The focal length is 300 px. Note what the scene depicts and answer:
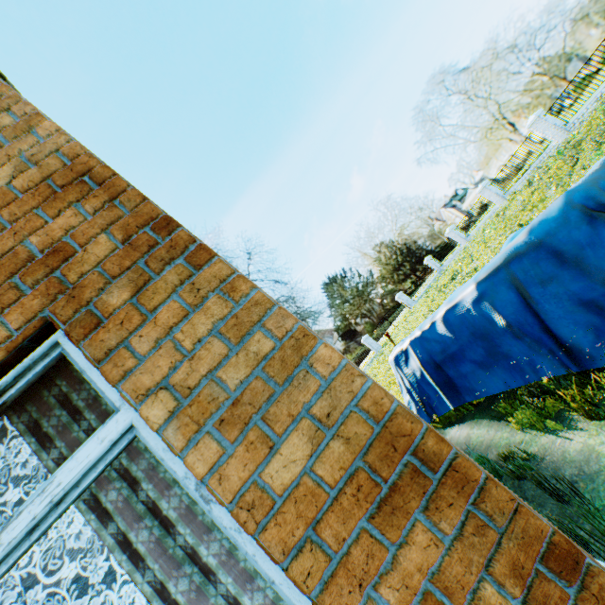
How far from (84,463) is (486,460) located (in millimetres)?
3580

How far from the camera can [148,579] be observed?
1331mm

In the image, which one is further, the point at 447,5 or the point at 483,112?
the point at 483,112

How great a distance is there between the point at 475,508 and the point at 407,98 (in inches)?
2844

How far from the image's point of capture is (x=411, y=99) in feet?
190

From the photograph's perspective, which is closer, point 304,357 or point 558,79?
point 304,357

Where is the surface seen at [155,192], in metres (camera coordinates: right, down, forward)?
(-33.35, -24.98, 68.62)

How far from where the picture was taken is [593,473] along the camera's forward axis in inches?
90.7

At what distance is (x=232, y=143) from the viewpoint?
6675 centimetres

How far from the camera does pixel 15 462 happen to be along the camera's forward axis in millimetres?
2895

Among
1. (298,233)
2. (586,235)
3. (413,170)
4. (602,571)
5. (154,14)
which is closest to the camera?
(602,571)

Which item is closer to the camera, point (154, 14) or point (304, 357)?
point (304, 357)

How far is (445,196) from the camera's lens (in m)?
65.0

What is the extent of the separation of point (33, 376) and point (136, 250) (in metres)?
0.74

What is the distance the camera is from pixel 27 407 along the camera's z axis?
62.8 inches

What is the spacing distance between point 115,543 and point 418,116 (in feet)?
239

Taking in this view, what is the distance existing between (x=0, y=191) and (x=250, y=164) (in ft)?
248

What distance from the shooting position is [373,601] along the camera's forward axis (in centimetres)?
103

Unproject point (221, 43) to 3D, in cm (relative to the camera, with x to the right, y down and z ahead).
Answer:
(-1483, -4744, 5550)

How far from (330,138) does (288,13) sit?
21.4 m

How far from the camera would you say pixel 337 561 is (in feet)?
3.58

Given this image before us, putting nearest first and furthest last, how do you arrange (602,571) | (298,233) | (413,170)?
(602,571) < (413,170) < (298,233)

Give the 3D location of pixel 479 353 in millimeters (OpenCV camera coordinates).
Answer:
(2279, 650, 3889)
